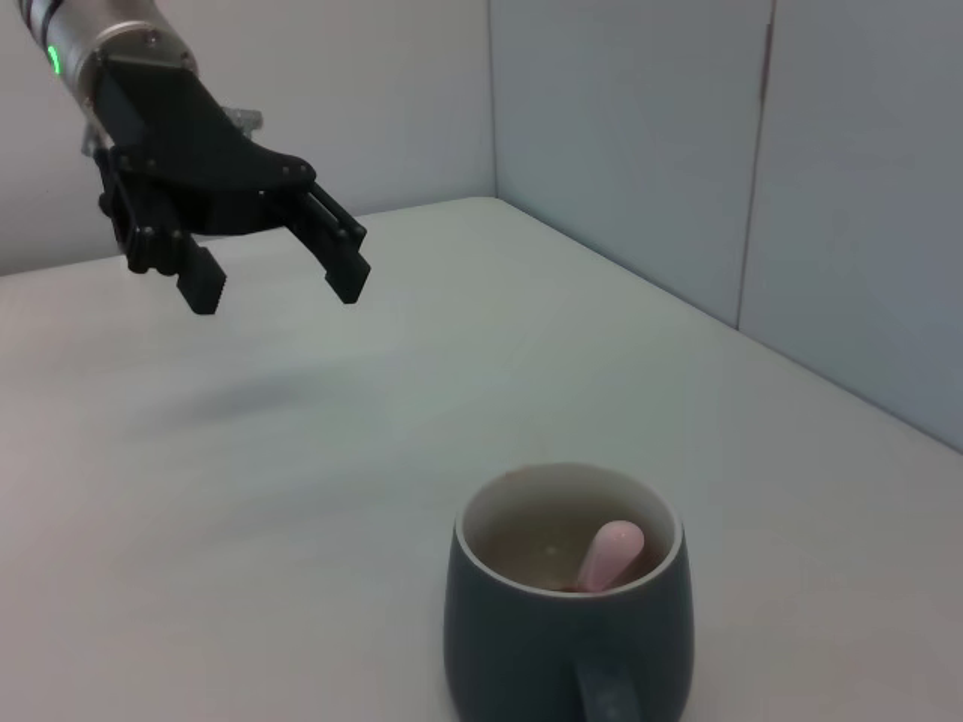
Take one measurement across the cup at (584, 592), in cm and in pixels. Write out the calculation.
True size ≈ 8.8 cm
Edge pixels: (446, 592), (691, 592)
Size in the image = 691 − 446 = 245 px
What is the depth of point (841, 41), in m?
0.503
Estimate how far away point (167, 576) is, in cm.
43.3
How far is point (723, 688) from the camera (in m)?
0.365
